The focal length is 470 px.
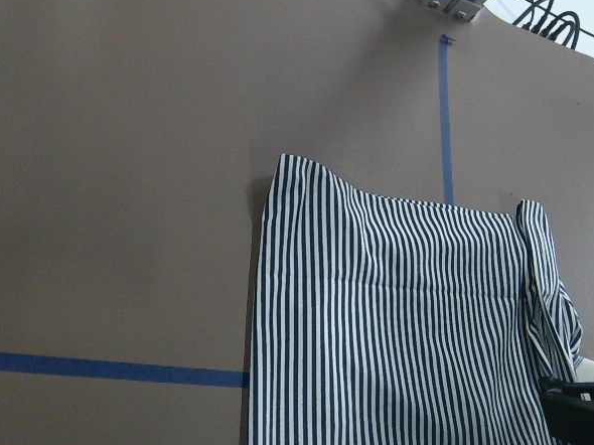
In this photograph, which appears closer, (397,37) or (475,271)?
(475,271)

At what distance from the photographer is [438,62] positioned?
46.4 cm

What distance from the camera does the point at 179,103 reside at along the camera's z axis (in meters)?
0.35

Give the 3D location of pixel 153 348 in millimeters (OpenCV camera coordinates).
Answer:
(-89, 79, 292)

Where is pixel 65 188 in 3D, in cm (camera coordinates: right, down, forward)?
(-14.8, -2.2, 30.3)

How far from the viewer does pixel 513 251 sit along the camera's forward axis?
0.41 meters

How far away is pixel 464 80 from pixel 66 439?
0.45 m

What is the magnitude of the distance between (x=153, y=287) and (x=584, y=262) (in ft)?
1.32

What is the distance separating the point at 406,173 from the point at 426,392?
0.591 ft

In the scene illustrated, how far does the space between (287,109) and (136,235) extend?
159 mm

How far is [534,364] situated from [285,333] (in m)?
0.22

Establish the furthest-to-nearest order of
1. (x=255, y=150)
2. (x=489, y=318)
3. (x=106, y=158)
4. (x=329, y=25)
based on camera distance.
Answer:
1. (x=329, y=25)
2. (x=489, y=318)
3. (x=255, y=150)
4. (x=106, y=158)

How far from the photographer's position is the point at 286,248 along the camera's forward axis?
1.109ft

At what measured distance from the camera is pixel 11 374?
26.2 centimetres

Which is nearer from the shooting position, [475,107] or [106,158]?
[106,158]

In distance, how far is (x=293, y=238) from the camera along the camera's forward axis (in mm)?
341

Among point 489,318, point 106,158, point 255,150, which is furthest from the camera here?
point 489,318

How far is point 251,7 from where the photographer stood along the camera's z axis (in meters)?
0.40

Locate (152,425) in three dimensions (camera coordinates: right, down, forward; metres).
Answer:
(-0.086, 0.121, 0.278)

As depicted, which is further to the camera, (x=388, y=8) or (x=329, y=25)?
(x=388, y=8)

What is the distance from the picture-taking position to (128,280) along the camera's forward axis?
11.78 inches

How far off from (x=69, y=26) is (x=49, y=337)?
0.22 meters

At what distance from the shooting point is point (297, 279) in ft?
1.10
